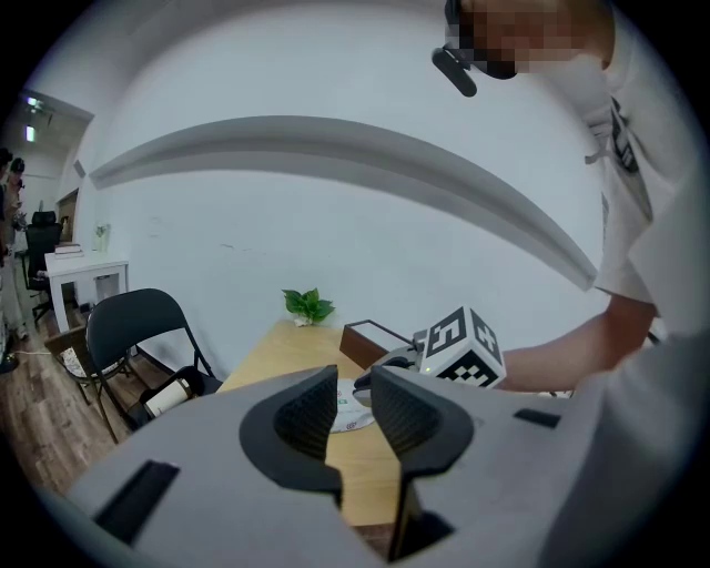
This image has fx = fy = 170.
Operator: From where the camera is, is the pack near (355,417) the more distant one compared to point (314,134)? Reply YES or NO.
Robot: NO
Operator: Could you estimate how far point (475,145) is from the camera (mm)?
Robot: 446 millimetres
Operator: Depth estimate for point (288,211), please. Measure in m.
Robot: 0.626 metres
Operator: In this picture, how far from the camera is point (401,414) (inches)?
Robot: 3.1 inches
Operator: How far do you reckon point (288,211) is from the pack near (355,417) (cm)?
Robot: 71.0 centimetres
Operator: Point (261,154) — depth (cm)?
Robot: 57.4 centimetres
